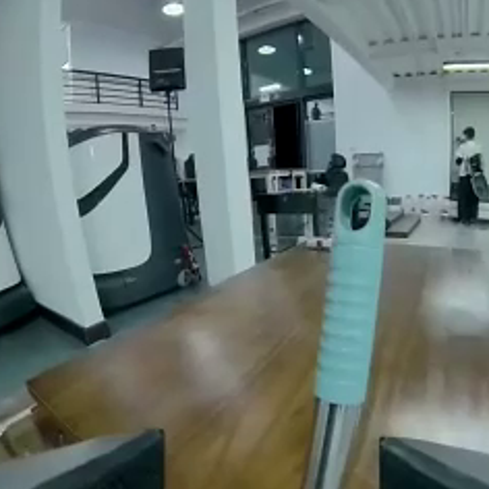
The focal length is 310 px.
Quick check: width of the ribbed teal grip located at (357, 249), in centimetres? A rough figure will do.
roughly 2 centimetres

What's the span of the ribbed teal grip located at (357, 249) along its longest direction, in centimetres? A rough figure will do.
I'd guess 9 centimetres.

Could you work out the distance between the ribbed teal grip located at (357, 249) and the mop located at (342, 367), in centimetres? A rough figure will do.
About 5 centimetres, straight-line.

